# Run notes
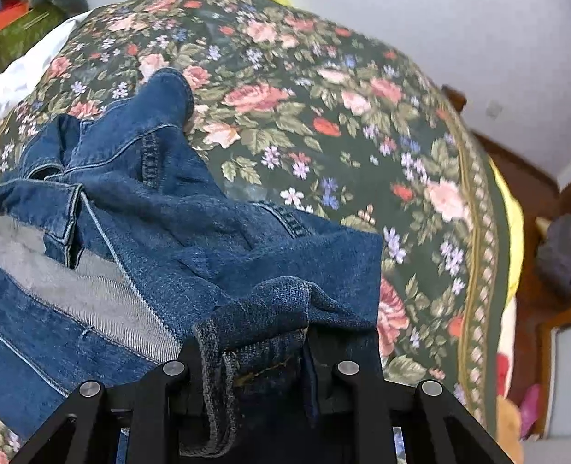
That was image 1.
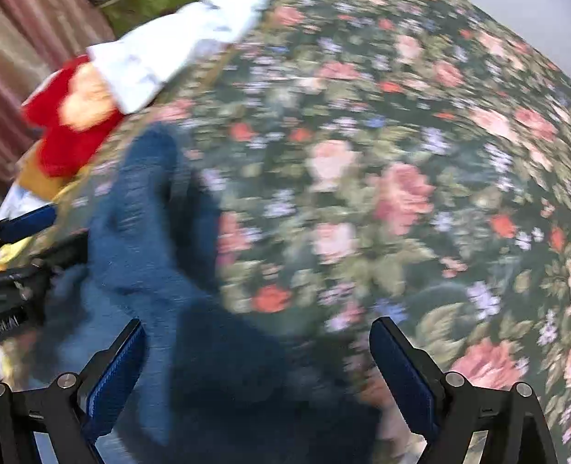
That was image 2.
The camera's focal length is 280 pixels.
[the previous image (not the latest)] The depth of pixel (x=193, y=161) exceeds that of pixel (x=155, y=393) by 11.6 cm.
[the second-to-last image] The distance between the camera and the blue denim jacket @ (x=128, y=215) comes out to 15.1 cm.
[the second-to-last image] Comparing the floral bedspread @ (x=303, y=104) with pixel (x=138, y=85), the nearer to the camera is the floral bedspread @ (x=303, y=104).
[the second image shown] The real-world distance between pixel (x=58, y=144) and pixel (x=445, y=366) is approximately 55.7 cm.
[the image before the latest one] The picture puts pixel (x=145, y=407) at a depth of 5.6 cm.
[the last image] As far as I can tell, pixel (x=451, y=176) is 19.7 cm from the camera.
